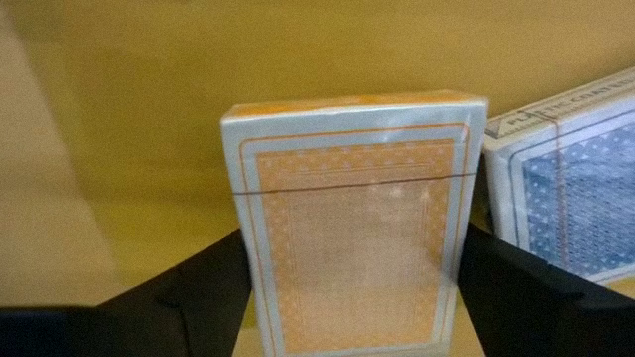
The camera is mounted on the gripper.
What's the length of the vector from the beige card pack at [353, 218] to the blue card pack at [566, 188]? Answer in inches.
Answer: About 2.5 inches.
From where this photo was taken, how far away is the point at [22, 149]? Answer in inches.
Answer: About 3.8 inches.
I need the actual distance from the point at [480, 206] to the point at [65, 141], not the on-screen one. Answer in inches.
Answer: About 5.1 inches.
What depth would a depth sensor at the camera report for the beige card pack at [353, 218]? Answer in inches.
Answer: About 3.3 inches.
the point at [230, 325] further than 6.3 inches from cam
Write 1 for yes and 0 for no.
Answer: 0
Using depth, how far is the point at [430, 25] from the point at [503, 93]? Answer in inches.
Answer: About 1.3 inches.
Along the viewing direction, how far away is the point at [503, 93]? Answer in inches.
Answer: About 3.9 inches.
